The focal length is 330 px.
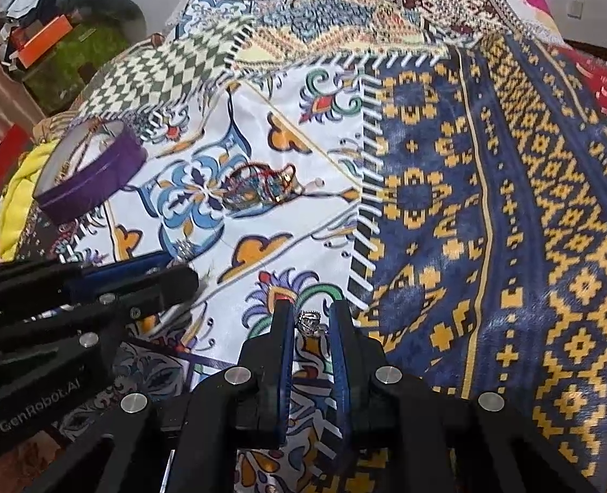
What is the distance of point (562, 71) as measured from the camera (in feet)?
0.441

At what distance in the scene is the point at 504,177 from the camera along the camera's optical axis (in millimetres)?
134

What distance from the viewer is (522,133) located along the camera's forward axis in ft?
0.444

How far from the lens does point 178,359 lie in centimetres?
14.2

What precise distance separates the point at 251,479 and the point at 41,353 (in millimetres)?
86

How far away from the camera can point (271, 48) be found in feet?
0.789

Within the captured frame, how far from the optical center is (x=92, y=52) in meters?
1.127

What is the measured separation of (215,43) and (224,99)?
0.086m

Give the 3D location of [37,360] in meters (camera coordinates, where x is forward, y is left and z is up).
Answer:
(0.075, 0.083, -0.037)

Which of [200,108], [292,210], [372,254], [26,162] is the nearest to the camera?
[372,254]

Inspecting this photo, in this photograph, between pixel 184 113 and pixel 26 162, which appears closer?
pixel 184 113

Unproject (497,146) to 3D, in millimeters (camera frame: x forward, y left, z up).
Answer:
(148, -101, 51)

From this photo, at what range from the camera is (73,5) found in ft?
3.016

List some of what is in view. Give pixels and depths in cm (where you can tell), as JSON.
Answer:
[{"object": "small silver ring", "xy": [311, 323]}, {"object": "green bag", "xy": [68, 50], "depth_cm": 100.4}]

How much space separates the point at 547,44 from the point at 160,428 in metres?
0.295

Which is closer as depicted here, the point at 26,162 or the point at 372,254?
the point at 372,254

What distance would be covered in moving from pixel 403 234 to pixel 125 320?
0.428 feet

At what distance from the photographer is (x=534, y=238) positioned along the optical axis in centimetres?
9.8
